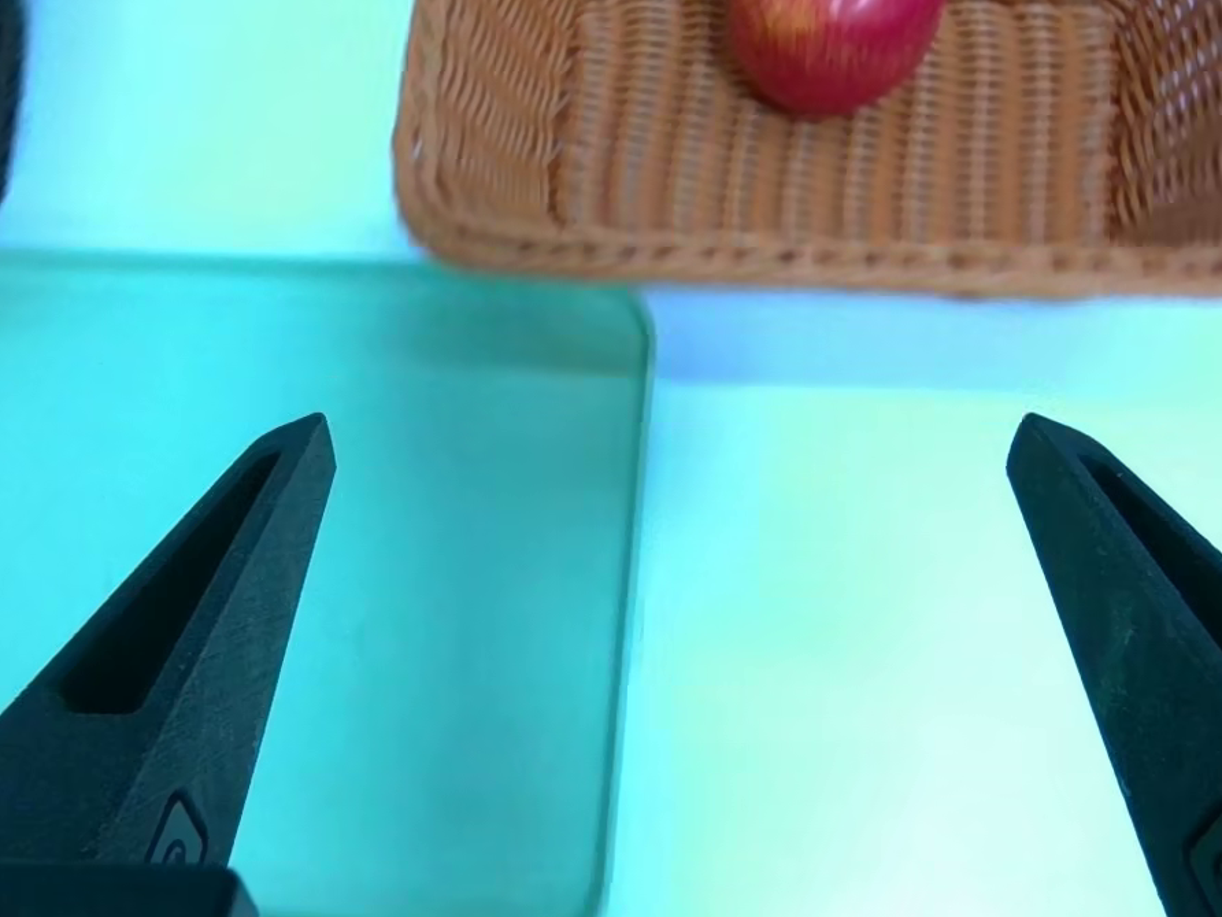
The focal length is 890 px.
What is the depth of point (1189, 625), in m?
0.082
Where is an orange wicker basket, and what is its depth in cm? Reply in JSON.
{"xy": [1110, 150], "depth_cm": 34.5}
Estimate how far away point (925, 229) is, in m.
0.350
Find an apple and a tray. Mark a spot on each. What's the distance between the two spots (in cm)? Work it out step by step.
Apple: pixel (830, 40), depth ≈ 31.1 cm
Tray: pixel (39, 389), depth ≈ 39.6 cm
Gap in the image plane ≈ 35.1 cm
Depth gap = 39.6 − 31.1 = 8.5 cm
Total distance = √(gap in the image plane² + depth gap²) = √(35.1² + 8.5²) = 36.1 cm
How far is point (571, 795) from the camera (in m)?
0.334
